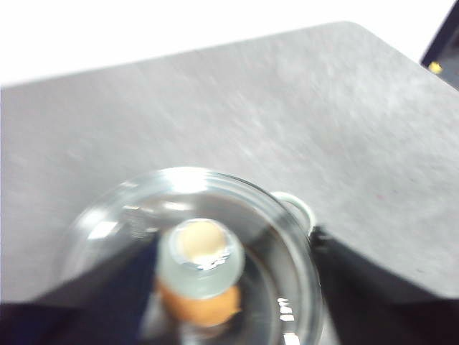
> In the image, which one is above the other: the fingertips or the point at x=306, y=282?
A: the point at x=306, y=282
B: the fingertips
B
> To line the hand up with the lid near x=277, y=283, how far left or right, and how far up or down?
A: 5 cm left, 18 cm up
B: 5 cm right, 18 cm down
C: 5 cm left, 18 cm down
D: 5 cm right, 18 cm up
B
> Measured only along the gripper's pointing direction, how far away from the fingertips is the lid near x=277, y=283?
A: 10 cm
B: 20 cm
B
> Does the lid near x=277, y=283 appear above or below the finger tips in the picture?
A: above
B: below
B
